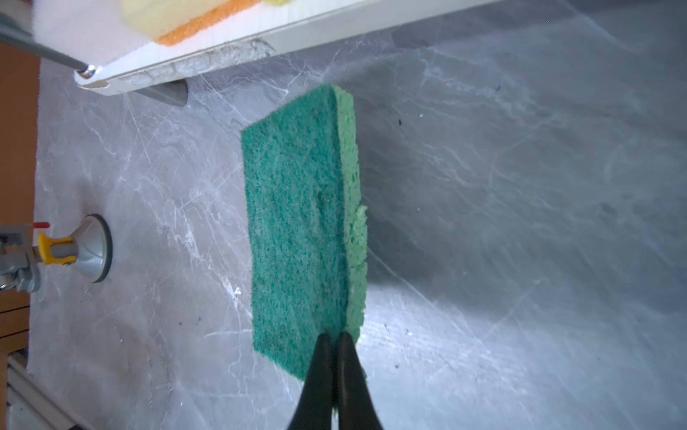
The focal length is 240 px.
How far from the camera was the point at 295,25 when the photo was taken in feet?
0.340

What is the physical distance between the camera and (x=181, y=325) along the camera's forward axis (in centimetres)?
22.6

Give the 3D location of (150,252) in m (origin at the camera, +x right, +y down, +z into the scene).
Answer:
(-0.188, 0.042, 0.245)

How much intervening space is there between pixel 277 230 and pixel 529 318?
135mm

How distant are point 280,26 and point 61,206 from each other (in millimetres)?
412

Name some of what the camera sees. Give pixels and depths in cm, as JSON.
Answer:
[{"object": "green sponge", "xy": [297, 230], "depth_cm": 10.8}]

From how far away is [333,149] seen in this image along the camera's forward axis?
0.094 meters

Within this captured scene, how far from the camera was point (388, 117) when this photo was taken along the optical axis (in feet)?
0.491

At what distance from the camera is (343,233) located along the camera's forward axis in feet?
0.298

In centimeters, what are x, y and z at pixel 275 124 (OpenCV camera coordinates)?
(-2.9, -3.8, 11.7)

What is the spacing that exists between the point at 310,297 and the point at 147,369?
26.0 centimetres

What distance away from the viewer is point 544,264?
0.121 m

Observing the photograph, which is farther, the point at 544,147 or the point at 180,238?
the point at 180,238

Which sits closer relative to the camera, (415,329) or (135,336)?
(415,329)

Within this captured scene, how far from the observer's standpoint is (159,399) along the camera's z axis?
0.238 m

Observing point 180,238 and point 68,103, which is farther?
point 68,103

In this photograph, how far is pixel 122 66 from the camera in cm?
15.1

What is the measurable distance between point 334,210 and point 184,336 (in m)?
0.221
